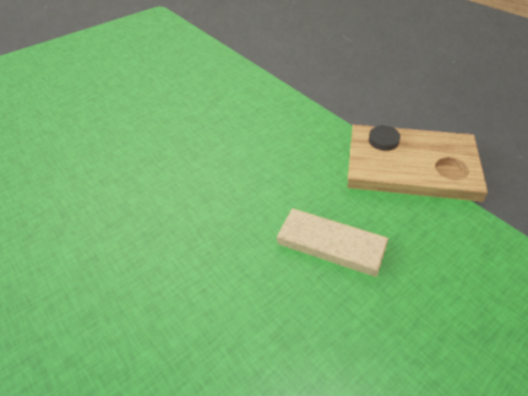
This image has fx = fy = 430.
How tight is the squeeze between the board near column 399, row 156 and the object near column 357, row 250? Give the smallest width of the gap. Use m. 0.04 m
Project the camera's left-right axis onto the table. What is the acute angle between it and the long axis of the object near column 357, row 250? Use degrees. 25 deg
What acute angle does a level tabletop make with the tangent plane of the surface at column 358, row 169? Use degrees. 0 deg
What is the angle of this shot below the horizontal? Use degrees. 48 deg
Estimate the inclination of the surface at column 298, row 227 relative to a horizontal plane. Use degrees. 0 deg
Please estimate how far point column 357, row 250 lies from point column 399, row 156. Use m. 0.09 m
